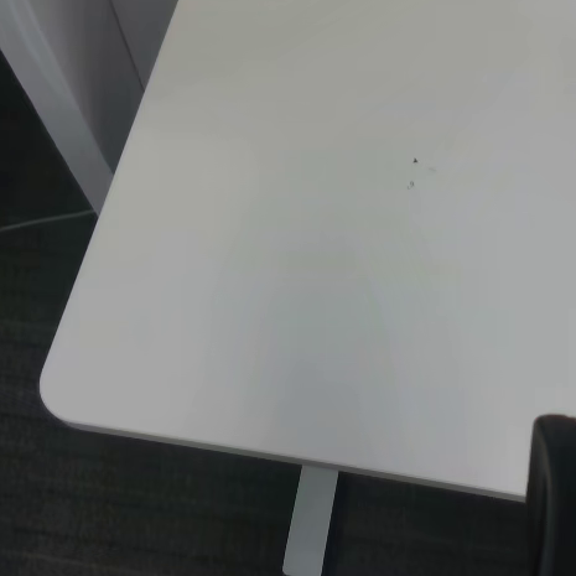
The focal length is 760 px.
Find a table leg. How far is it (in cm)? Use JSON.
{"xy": [305, 548], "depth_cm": 133.4}
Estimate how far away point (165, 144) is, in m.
0.582
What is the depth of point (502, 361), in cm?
50.3
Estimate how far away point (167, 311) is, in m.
0.522
